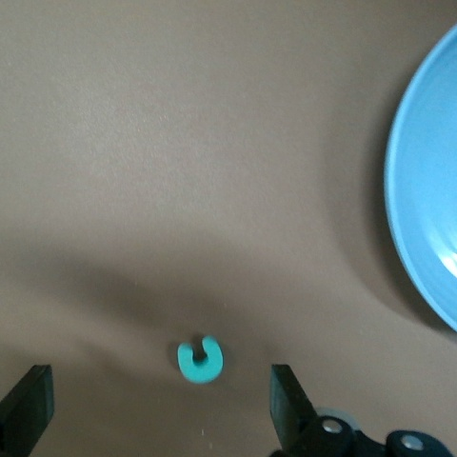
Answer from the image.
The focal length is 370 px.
### Sideways and up-down adjustment to point the claw at the blue plate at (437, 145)? Answer in millimetres. No need to be exact. Reply in plain English.
The gripper is lined up with the blue plate once it moves 152 mm right and 107 mm up.

### How far must you still advance to be level with the blue plate? Answer in millimetres. No need to be exact. Reply in plain English.
The forward offset of the blue plate from the gripper's fingertips along the approach axis is 51 mm.

